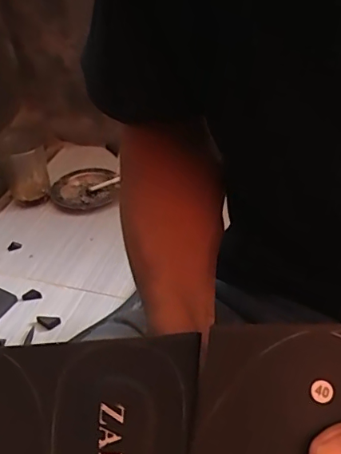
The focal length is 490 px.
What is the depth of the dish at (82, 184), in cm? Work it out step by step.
Edges: (49, 194), (119, 186)
Physical size ≈ 11.5 cm
Size in the image = sqrt((119 - 49)^2 + (194 - 186)^2) = 70 px
Depth = focal length * physical size / size in the image = 490 * 11.5 / 70 = 80.5 cm
